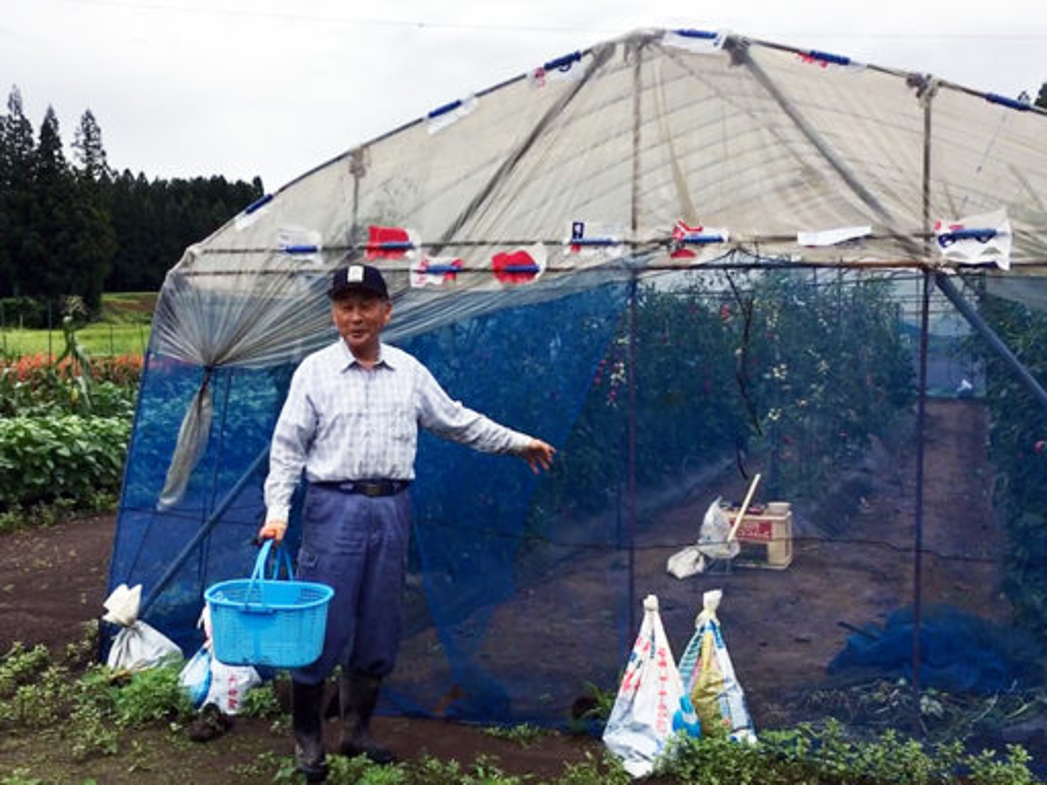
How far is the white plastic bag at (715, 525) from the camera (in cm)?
487.9
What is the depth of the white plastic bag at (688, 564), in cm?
487.1
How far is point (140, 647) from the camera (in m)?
4.863
